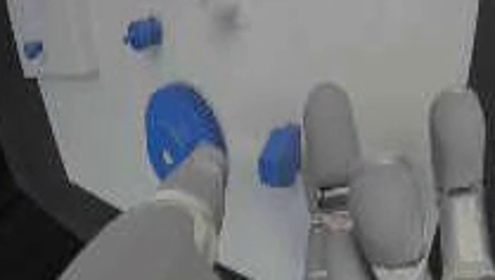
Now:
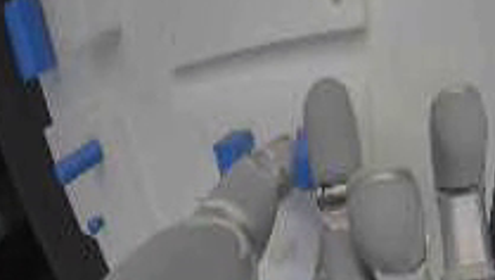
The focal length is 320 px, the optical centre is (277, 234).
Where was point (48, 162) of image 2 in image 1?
[4, 9]
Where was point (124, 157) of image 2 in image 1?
out of view
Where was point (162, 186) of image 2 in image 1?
out of view
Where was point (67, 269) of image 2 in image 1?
[18, 146]
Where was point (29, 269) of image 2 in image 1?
out of view
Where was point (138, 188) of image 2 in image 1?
out of view
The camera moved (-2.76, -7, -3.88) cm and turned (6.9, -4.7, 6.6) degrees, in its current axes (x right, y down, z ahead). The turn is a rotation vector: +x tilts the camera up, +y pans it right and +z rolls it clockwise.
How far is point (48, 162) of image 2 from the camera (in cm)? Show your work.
Same point in image 1: (4, 9)
Lens distortion: too large to triangulate
Depth by eye ≈ 35.7 cm
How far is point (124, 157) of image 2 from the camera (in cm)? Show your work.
Same point in image 1: out of view, so can't triangulate
Depth by eye ≈ 22.3 cm
